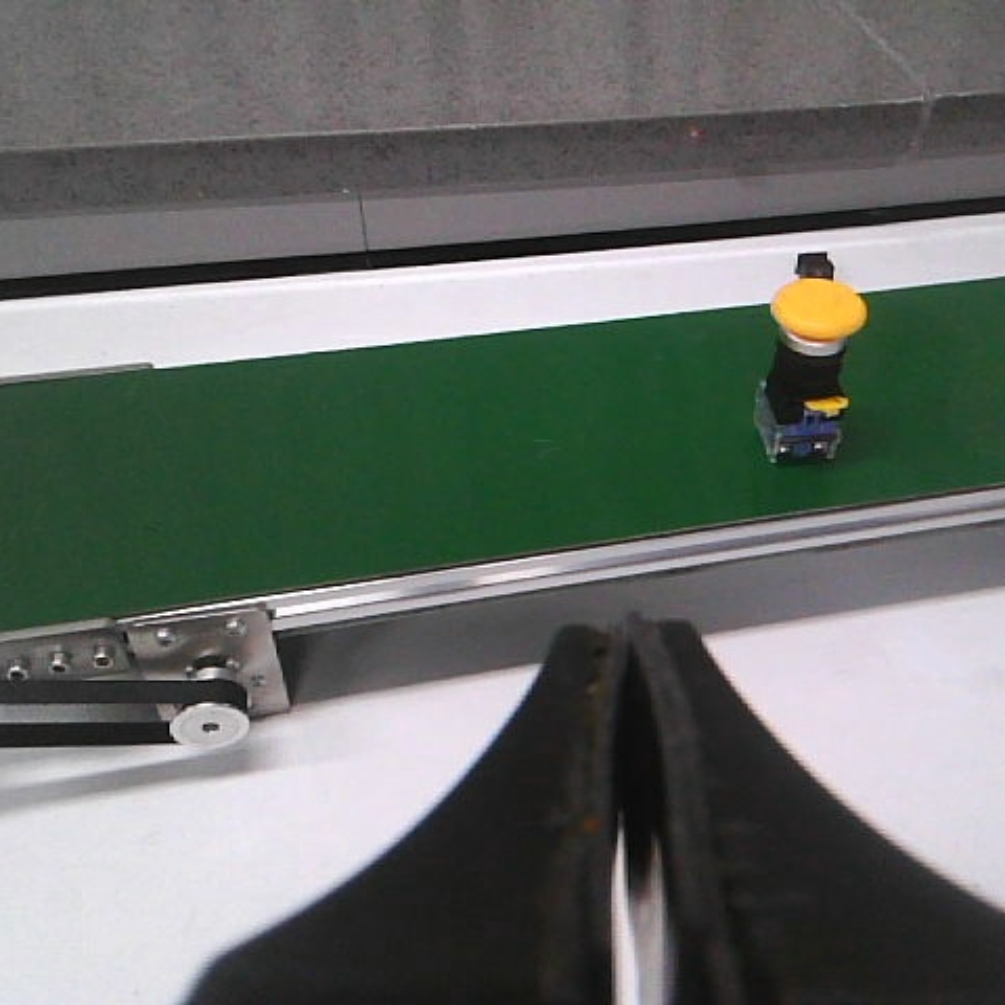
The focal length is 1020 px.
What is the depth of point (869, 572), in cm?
49.6
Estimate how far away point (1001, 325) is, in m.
0.53
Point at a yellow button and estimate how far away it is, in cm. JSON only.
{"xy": [815, 308], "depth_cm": 41.1}
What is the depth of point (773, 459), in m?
0.45
